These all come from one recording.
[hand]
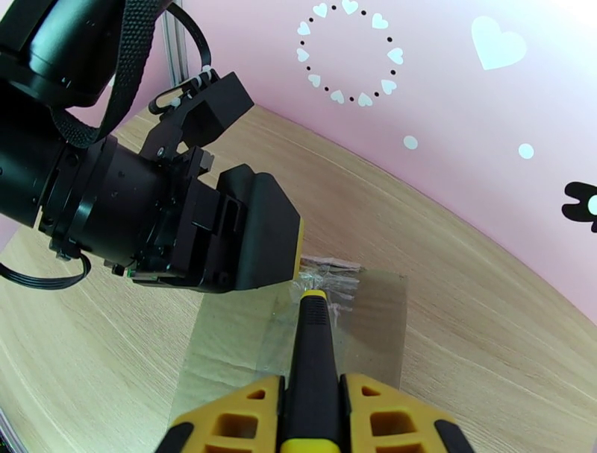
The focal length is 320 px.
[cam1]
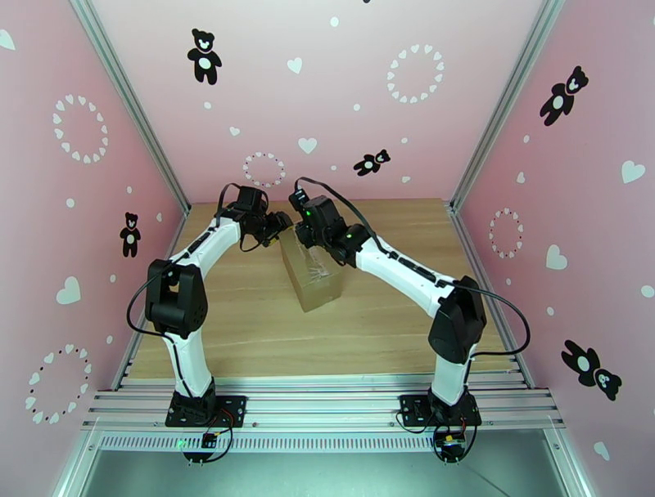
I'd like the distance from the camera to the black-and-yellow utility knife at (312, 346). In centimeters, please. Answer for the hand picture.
9.2cm
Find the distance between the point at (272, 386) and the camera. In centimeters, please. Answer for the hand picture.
8.0cm
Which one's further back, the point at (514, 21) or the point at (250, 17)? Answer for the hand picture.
the point at (250, 17)
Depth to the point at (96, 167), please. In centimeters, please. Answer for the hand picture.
10.9cm
